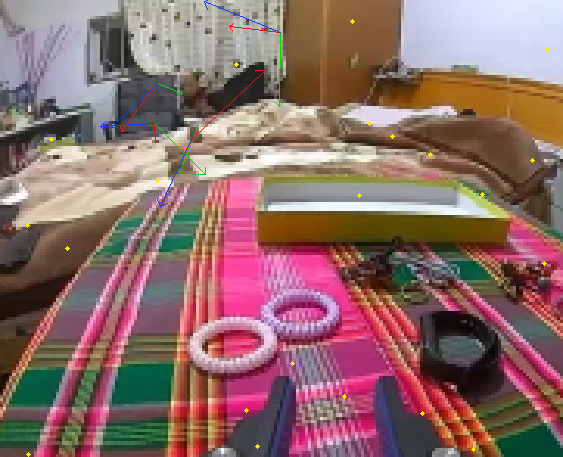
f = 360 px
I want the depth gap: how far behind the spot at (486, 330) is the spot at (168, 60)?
2.246m
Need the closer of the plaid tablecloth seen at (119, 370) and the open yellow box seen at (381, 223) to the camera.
the plaid tablecloth
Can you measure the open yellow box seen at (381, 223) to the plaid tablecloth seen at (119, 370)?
0.270m
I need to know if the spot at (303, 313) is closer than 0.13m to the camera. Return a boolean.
false
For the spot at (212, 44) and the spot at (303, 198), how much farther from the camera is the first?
2.043m
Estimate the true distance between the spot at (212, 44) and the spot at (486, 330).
2.863m
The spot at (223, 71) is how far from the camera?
2.660m
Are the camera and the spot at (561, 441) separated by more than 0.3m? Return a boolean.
false
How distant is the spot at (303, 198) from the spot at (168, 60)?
2.490m
